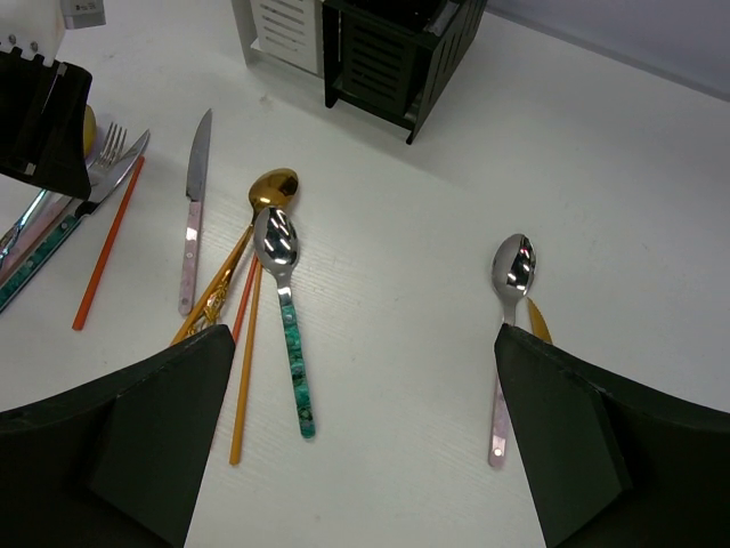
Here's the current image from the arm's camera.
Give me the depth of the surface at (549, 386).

about 0.104 m

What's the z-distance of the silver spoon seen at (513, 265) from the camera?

about 0.417 m

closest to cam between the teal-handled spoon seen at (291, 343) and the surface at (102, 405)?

the surface at (102, 405)

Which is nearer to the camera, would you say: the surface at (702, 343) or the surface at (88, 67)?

the surface at (702, 343)

